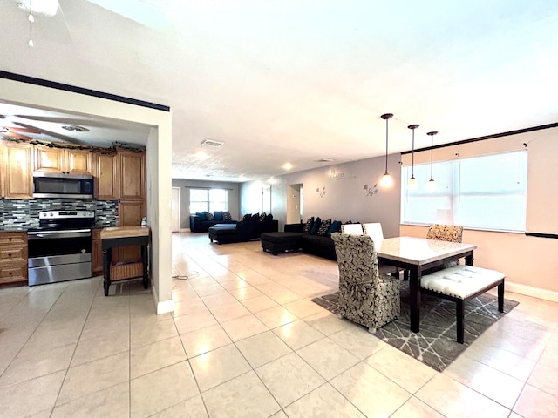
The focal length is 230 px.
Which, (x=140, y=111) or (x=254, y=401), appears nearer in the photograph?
(x=254, y=401)

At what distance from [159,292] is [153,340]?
0.65 metres

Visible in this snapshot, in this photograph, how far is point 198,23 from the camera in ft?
4.57

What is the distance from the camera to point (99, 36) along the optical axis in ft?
4.93

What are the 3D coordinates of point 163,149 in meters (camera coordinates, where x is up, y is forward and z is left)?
(0.70, 2.65, 1.35)

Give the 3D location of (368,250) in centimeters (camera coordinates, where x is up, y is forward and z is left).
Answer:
(-41, 221, -88)

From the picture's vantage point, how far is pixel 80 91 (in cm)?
224

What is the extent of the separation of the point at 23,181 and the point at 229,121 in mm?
3340

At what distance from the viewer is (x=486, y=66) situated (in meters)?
1.83

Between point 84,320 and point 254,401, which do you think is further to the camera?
point 84,320

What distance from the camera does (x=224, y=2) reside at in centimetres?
124

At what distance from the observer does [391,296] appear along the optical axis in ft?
8.04

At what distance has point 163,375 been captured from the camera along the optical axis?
5.58 feet

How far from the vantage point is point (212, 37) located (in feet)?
4.98

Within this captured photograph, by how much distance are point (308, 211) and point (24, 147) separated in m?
6.30

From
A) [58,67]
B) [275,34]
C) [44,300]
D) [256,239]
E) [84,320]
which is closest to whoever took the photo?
[275,34]

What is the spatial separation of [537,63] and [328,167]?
4859 millimetres

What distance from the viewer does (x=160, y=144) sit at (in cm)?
264

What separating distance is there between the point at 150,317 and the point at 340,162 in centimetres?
531

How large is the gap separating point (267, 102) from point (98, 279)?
12.9ft

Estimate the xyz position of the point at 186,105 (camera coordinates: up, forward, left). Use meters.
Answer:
(1.20, 2.62, 1.08)

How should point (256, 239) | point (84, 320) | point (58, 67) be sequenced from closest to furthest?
point (58, 67), point (84, 320), point (256, 239)

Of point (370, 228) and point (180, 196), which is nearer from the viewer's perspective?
point (370, 228)
